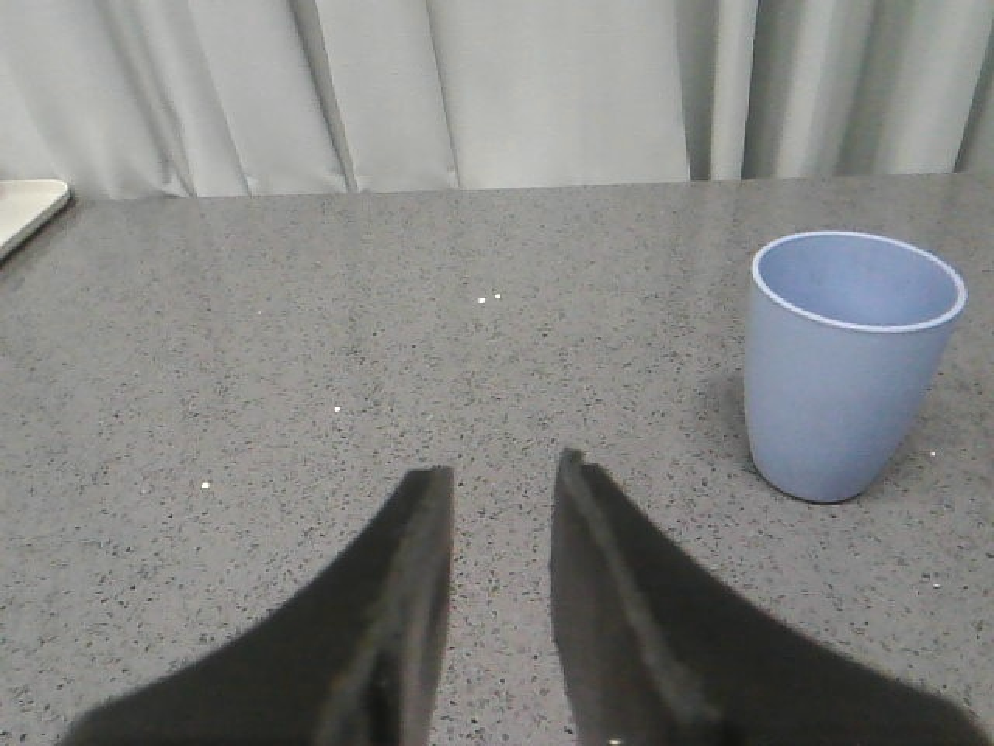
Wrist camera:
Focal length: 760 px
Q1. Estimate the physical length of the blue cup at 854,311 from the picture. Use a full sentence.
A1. Tip to tip, the blue cup at 854,311 measures about 11.9 cm.

